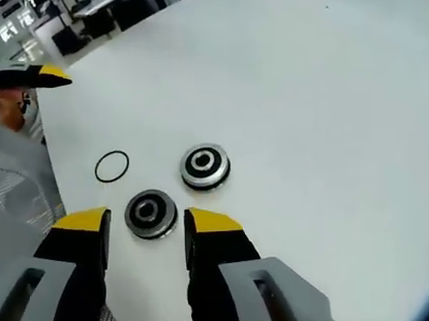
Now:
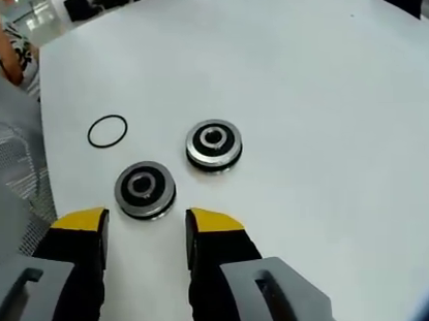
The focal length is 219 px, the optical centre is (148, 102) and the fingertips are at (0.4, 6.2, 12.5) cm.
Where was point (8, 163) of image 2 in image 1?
[23, 203]
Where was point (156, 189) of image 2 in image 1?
[159, 212]
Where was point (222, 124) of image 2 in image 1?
[209, 147]
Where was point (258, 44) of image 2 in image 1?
[239, 59]
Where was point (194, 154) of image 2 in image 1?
[189, 177]
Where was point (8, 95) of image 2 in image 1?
[13, 142]
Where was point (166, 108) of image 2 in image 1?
[161, 138]
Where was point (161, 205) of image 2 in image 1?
[165, 225]
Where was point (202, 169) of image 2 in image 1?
[197, 189]
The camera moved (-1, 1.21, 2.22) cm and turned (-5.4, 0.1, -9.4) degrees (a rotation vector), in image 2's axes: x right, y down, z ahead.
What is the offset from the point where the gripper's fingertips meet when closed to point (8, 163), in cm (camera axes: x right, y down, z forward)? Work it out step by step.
In image 1: (23, 203)
Lens distortion: too large to triangulate
Depth ≈ 20.1 cm
Right of the camera ≈ -15.5 cm
Down from the camera ≈ 6.9 cm
Offset = (right, down, depth) - fingertips = (-15.5, 6.9, 20.1) - (0.4, 6.2, 12.5) = (-15.9, 0.7, 7.6) cm
Between the fingers? no
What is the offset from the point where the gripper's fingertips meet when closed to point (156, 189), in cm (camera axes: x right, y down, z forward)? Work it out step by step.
In image 1: (159, 212)
Lens distortion: too large to triangulate
Depth ≈ 13.5 cm
Right of the camera ≈ 0.6 cm
Down from the camera ≈ 5.7 cm
Offset = (right, down, depth) - fingertips = (0.6, 5.7, 13.5) - (0.4, 6.2, 12.5) = (0.2, -0.5, 1.0) cm
Between the fingers? maybe
